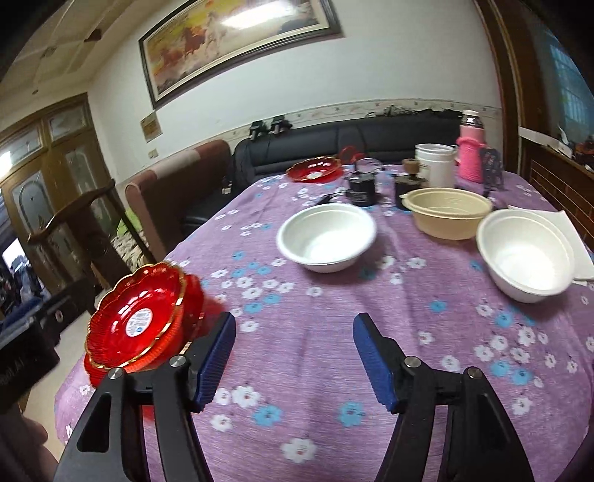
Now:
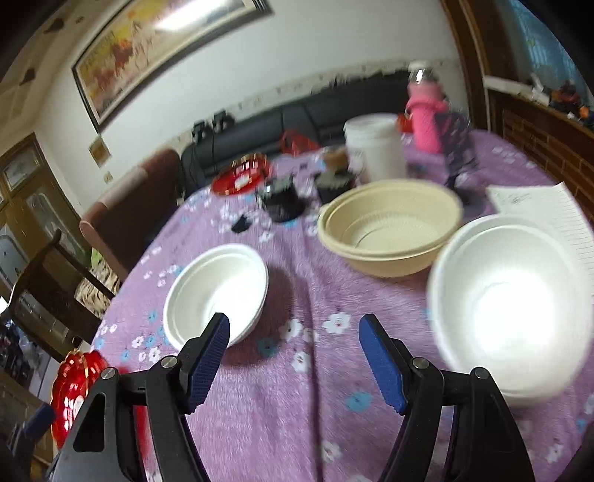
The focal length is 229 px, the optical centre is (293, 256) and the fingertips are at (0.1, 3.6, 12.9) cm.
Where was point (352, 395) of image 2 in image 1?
[434, 302]
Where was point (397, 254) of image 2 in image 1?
[457, 215]
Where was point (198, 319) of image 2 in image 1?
[302, 253]
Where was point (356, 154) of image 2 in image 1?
[424, 167]
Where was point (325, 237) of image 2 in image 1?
[413, 205]
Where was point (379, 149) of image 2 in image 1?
[440, 166]
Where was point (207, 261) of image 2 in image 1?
[316, 212]
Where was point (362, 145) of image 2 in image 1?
[429, 161]
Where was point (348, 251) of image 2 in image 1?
[430, 212]
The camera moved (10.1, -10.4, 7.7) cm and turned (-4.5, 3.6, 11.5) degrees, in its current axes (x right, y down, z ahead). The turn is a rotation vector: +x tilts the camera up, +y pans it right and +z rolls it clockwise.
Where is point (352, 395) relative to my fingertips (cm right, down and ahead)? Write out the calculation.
In image 1: (434, 302)
Lens distortion: too large to triangulate
Depth by eye ≈ 14.8 cm
Right of the camera ≈ 4.6 cm
Down from the camera ≈ 10.7 cm
Offset = (right, down, depth) - fingertips = (4.6, 10.7, 14.8) - (0.1, 3.6, 12.9) = (4.5, 7.1, 1.9) cm
Would the fingertips close on that exact spot? no
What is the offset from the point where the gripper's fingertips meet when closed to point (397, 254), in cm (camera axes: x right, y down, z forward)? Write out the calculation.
In image 1: (457, 215)
Lens distortion: too large to triangulate
Depth by eye ≈ 15.3 cm
Right of the camera ≈ 7.5 cm
Down from the camera ≈ -0.1 cm
Offset = (right, down, depth) - fingertips = (7.5, -0.1, 15.3) - (0.1, 3.6, 12.9) = (7.4, -3.7, 2.4) cm
Would the fingertips close on that exact spot? no
